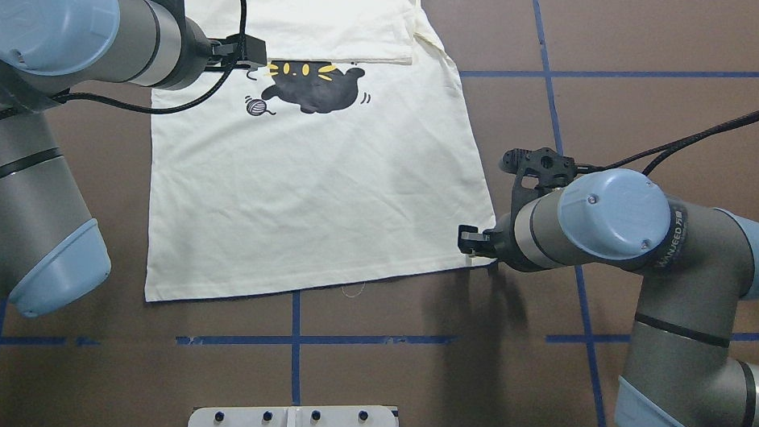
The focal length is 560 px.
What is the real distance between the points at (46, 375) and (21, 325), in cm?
7.6
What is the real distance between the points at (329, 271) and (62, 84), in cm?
48.5
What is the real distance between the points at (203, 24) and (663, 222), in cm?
68.6
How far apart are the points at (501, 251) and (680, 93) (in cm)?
48.9
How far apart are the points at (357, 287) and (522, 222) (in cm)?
27.6
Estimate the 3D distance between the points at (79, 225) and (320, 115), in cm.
49.4
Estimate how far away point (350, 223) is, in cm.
81.2
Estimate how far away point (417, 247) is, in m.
0.80
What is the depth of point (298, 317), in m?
0.77
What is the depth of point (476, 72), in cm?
90.2
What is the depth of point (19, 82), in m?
0.41
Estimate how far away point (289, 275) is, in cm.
78.3
